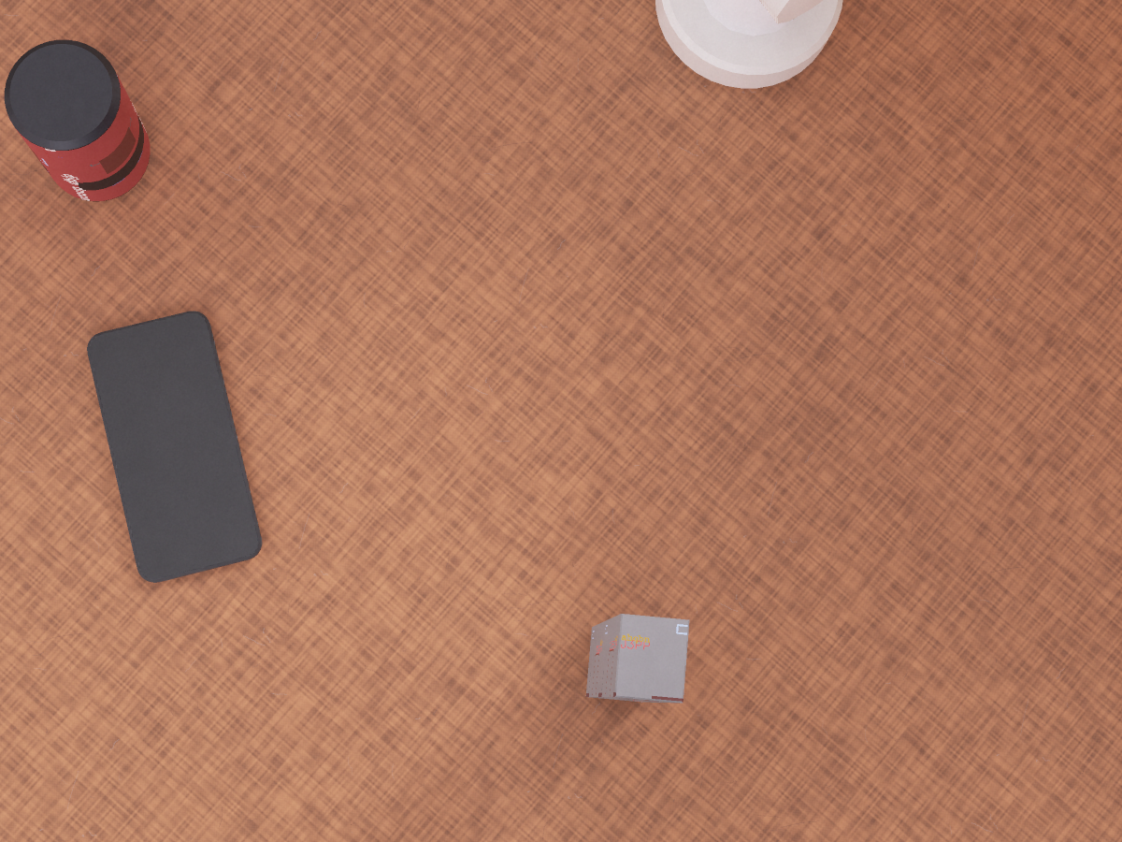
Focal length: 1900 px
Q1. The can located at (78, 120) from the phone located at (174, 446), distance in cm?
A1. 21.2 cm

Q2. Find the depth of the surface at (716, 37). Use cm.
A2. 120.9 cm

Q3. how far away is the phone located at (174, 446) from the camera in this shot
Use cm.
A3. 117.6 cm

